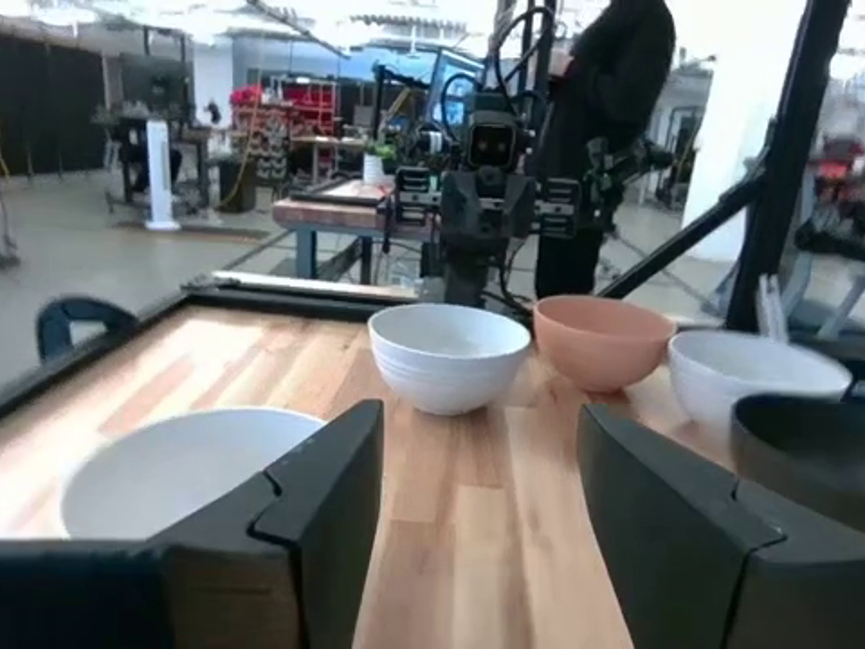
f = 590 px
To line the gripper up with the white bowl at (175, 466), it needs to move 6 inches to the left.
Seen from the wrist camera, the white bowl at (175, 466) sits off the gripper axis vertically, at 5 inches down.
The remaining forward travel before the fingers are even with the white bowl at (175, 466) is 7 inches.
